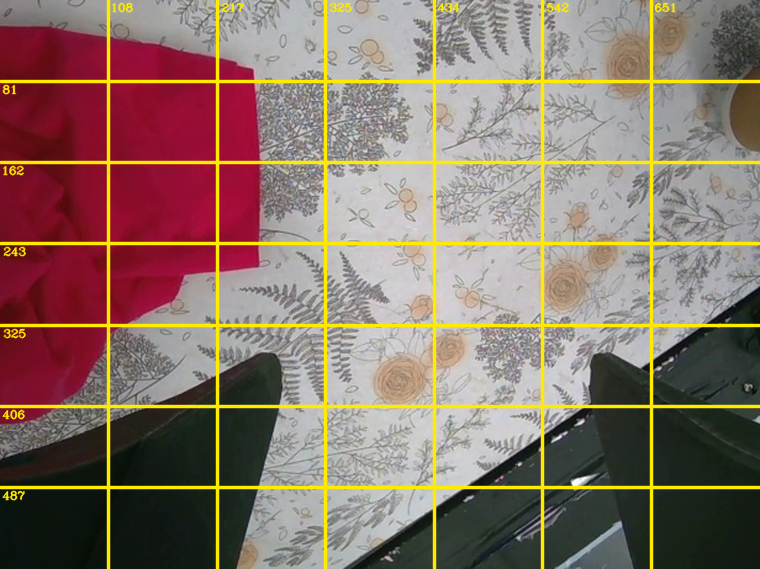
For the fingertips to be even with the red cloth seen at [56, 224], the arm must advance 12.8 cm.
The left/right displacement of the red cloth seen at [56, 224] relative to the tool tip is 20.9 cm to the left.
